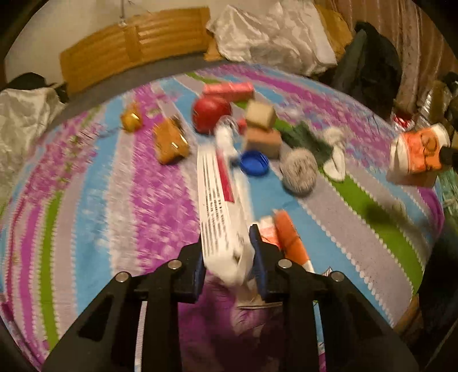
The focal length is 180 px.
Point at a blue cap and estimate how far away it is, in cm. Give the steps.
Pixel: (254, 162)
Opposite edges: (238, 160), (269, 166)
Apparent span = √((269 - 238)² + (166 - 160)²) = 32 px
Physical span ≈ 4.1 cm
Distance = focal length · physical span / apparent span = 180 · 4.1 / 32 = 23.1 cm
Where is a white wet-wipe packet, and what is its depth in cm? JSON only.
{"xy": [220, 201], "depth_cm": 10.8}
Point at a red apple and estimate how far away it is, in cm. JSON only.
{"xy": [210, 114], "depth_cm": 27.9}
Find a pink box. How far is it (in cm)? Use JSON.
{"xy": [229, 88], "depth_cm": 39.6}
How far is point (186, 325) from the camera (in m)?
0.11
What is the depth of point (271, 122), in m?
0.24
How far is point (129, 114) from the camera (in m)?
0.33
